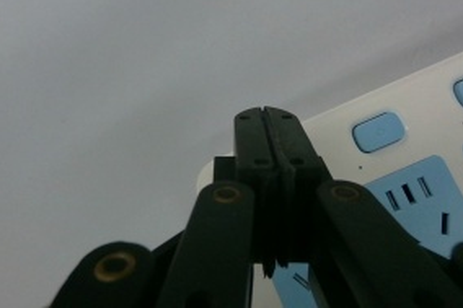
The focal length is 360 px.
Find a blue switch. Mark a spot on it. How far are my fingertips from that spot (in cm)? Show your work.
Where the fingertips would meet: pixel (264, 136), depth ≈ 11.4 cm
Blue switch: pixel (379, 132), depth ≈ 13.4 cm
Forward = object depth - fingertip depth = 13.4 - 11.4 = 2.0 cm
Right of the fingertips ≈ 4.5 cm
Down from the fingertips ≈ 0.0 cm
Straight-line distance = sqrt(forward^2 + right^2 + down^2) = sqrt(2.0^2 + 4.5^2 + 0.0^2) = 4.9 cm
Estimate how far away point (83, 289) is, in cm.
5.1
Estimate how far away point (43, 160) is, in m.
0.182
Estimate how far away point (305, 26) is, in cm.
17.9
